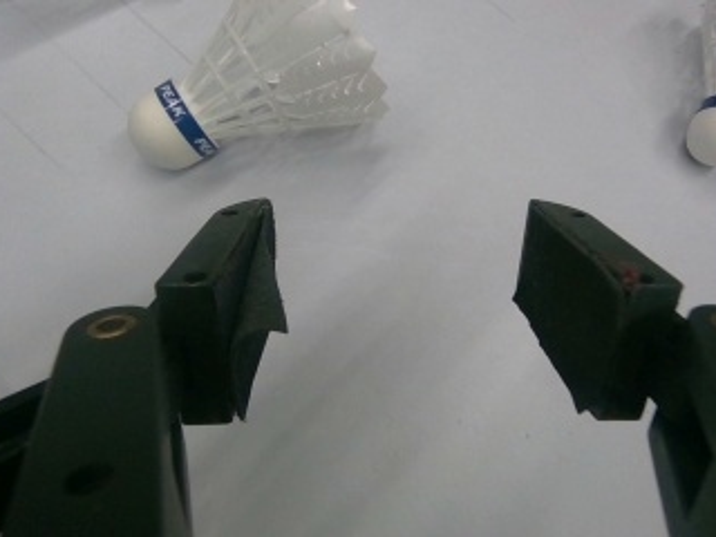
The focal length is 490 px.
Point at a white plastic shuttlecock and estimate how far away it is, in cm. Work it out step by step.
Location: (280, 79)
Endpoints: (140, 102), (368, 44)
Apparent size = sqrt((368 - 140)^2 + (102 - 44)^2) = 235 px
Physical size: about 7.4 cm
Distance = focal length * physical size / apparent size = 490 * 7.4 / 235 = 15.4 cm
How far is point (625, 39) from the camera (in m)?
0.221
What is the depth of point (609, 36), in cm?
22.1
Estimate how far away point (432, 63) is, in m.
0.200
